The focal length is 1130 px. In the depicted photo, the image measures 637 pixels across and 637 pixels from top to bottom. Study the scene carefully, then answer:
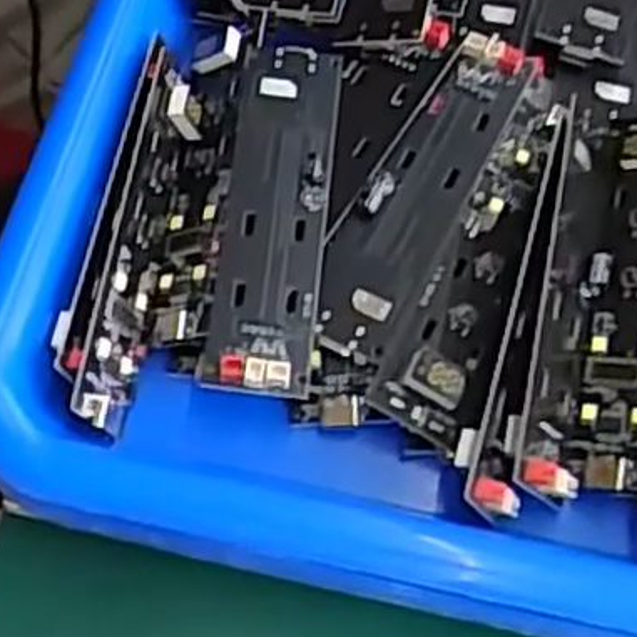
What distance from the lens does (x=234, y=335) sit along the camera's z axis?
0.253m

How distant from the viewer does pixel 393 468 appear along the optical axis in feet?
0.846

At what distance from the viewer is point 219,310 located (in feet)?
0.839

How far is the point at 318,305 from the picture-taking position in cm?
26.0

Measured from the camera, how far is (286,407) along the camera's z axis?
0.852 feet

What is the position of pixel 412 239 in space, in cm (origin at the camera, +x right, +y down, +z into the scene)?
(2.2, -1.9, 26.9)

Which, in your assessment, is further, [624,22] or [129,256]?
[624,22]

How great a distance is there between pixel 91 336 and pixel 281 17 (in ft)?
0.330

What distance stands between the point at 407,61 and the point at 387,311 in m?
0.068

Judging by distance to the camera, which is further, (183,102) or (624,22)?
(624,22)

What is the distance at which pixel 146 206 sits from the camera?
0.866 ft

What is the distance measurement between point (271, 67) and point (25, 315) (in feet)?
0.293

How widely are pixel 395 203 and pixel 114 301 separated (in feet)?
0.238

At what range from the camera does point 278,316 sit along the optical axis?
25.4cm

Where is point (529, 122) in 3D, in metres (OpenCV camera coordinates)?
(0.053, -0.049, 0.284)

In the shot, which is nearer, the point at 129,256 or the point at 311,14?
the point at 129,256

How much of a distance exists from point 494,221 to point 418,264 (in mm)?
23

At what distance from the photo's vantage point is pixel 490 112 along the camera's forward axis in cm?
28.5

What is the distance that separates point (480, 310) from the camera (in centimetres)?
26.1

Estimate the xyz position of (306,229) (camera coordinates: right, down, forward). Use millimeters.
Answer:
(-3, -21, 265)

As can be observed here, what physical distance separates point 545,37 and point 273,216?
0.294 ft
